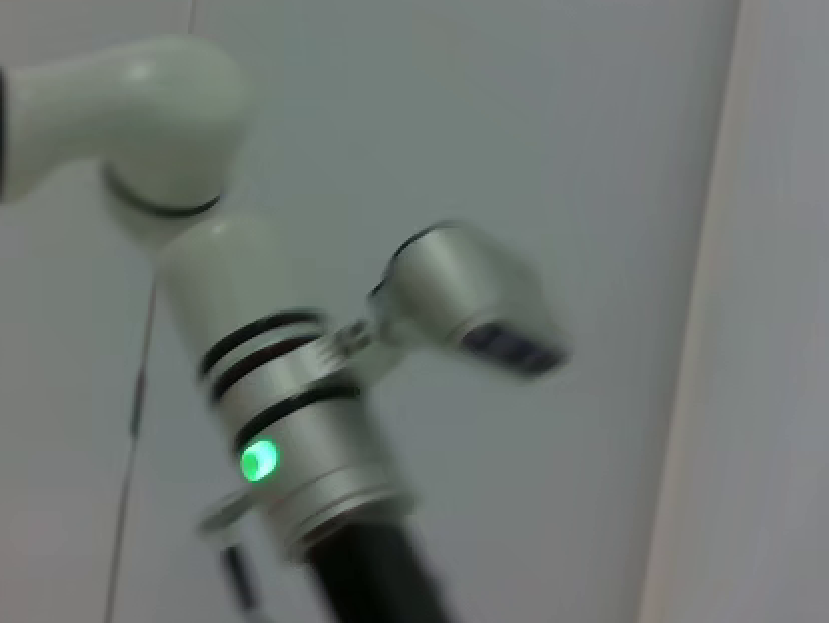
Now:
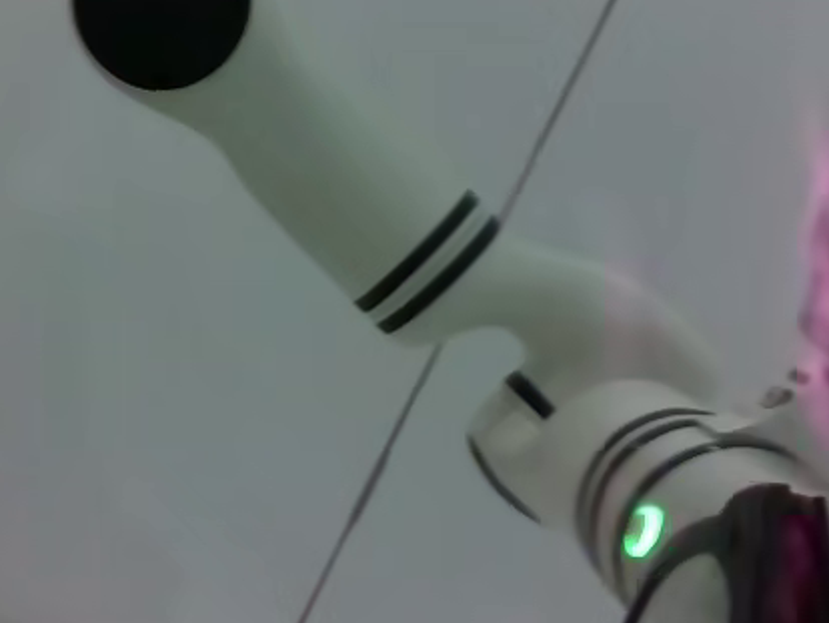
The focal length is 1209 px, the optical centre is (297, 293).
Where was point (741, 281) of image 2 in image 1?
[415, 115]
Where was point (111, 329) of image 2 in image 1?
out of view
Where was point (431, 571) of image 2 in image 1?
[221, 458]
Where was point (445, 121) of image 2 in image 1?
[103, 47]
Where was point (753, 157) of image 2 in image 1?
out of view
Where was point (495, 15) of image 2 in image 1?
out of view
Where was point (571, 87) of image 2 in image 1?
out of view
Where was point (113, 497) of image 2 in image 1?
out of view
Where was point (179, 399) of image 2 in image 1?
out of view
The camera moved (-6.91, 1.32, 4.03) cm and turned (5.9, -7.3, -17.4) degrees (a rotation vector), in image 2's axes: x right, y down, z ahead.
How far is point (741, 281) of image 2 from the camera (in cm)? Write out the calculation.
In image 1: (415, 115)
Lens distortion: small
Corrected for the turn = (415, 115) rotated by (-5.9, 7.3, 17.4) degrees = (600, 304)
Parallax in x = 600 - 741 = -141 px
Pixels from centre = 600 - 297 = 303 px
Depth = (focal length * move right - pixels from centre * move ahead) / parallax = (1209 * (-6.91) - 303 * 4.03) / (-141) = (-8354.19 - 1221.09) / (-141) = -9575.28 / (-141) = 67.9 cm
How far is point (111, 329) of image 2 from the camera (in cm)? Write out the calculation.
In image 1: out of view, so can't triangulate
Estimated depth ≈ 66.8 cm
